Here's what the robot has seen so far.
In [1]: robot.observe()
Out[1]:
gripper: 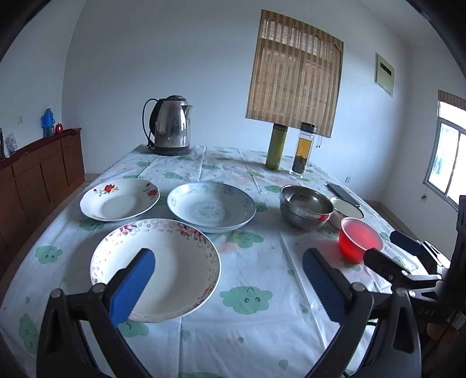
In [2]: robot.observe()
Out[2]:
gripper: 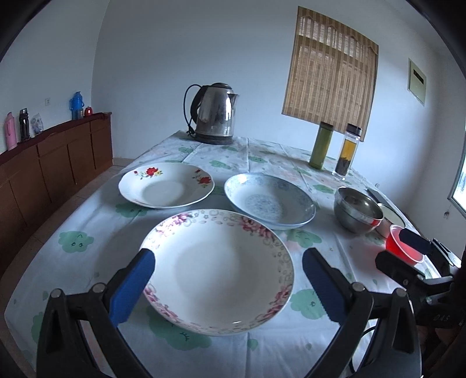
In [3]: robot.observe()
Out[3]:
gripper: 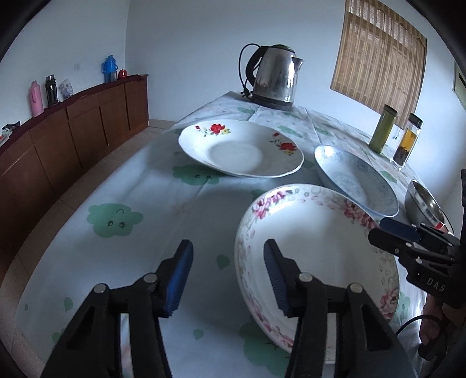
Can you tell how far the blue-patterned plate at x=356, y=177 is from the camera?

10.6 inches

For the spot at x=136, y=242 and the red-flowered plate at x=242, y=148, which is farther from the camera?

The red-flowered plate at x=242, y=148

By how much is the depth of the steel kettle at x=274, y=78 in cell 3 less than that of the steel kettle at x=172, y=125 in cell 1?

6.2 inches

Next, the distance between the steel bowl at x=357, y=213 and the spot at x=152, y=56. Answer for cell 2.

91.1 inches

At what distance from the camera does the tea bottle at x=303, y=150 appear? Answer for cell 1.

24.8 inches

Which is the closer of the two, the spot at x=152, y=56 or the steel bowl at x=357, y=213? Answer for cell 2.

The steel bowl at x=357, y=213

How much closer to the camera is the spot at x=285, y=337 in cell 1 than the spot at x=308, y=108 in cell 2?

59.9 inches

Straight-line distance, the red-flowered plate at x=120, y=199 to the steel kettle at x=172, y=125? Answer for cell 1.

16.5 inches

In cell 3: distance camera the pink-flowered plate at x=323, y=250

6.0 inches

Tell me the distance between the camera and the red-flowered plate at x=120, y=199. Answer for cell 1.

13.8 inches

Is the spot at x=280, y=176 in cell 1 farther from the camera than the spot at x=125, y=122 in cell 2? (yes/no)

No

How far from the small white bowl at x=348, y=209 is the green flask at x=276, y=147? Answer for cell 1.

14.6 inches

